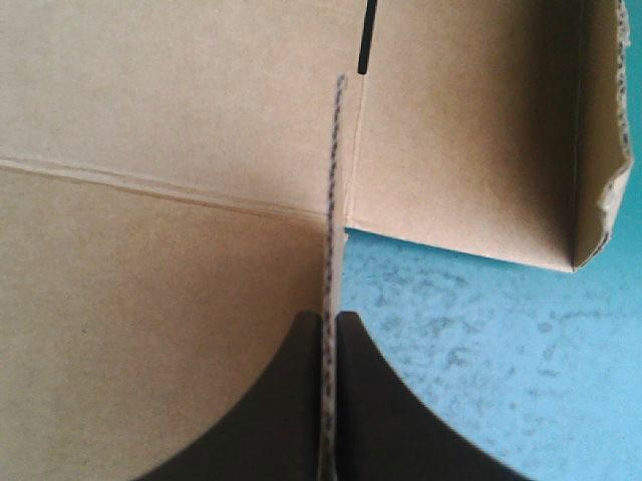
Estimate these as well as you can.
How far is point (473, 412) from me, looking through this camera? I need it in cm.
Answer: 21.6 centimetres.
Distance of the box @ (149, 121) from the lens? I need it in cm. Write None for anything that's not in the picture.
Answer: 19.8 centimetres.
